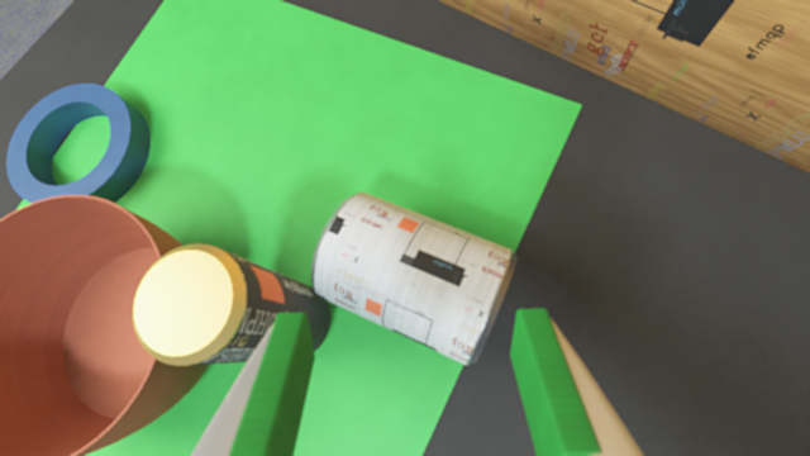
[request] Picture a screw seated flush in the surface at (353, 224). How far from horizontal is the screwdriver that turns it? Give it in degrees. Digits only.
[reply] 76
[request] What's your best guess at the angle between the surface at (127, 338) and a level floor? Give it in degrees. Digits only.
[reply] 0
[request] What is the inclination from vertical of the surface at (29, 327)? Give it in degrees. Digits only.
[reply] 15
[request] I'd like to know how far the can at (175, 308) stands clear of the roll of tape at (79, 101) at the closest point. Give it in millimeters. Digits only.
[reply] 162
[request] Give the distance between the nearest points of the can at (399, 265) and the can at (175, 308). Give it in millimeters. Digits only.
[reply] 4
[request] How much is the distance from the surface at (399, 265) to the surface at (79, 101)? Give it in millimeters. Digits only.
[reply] 326
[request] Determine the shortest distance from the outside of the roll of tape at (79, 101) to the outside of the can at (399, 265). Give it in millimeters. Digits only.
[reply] 200
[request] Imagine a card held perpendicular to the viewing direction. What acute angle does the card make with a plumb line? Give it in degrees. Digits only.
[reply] 73
